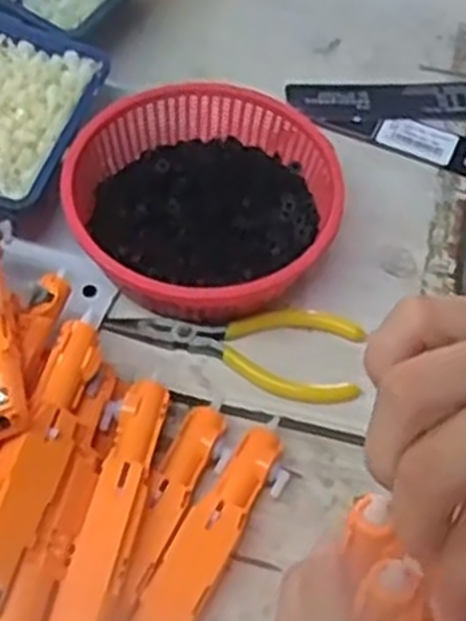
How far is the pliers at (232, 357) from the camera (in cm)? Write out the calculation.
Edges: (105, 320), (361, 344)
True span across the line of sight ~ 12.4 cm
Span in pixels = sqrt((361 - 105)**2 + (344 - 320)**2) = 257 px
Focal length ~ 880 px
Distance from the camera = focal length * true span / span in pixels = 880 * 12.4 / 257 = 42.5 cm
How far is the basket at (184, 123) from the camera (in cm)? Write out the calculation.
Edges: (60, 202), (345, 202)
True span across the line of sight ~ 14.6 cm
Span in pixels = 345 - 60 = 285 px
Distance from the camera = focal length * true span / span in pixels = 880 * 14.6 / 285 = 45.1 cm
